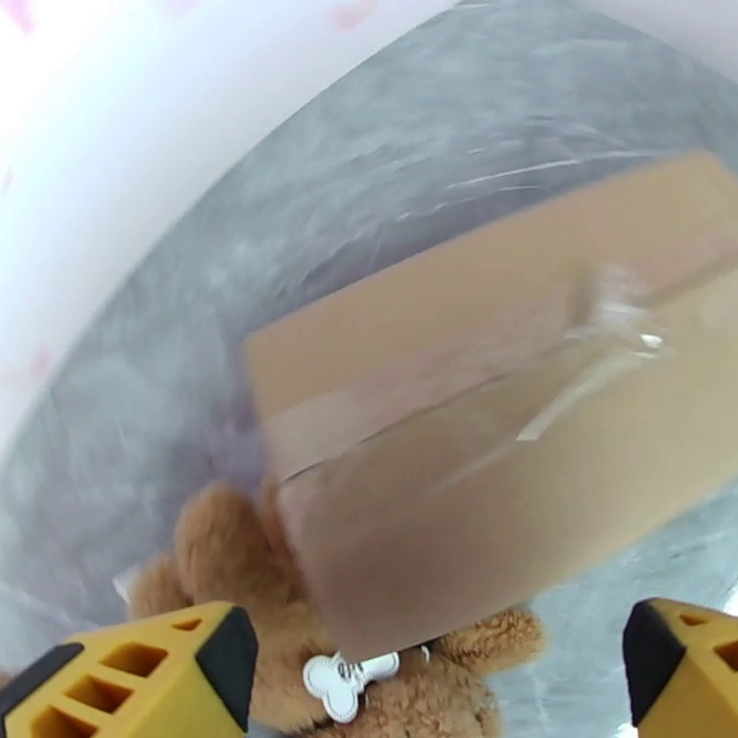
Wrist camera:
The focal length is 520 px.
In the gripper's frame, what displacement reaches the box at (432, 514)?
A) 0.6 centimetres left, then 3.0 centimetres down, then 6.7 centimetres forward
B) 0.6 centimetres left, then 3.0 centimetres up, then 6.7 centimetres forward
A
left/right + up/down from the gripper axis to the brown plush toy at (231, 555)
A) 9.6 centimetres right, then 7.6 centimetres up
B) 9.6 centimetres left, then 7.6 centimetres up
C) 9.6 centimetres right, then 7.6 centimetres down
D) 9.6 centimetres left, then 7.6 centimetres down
D
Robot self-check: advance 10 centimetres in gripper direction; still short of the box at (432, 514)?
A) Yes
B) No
B
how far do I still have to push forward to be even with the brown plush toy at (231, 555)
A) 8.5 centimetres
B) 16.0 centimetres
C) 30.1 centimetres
A
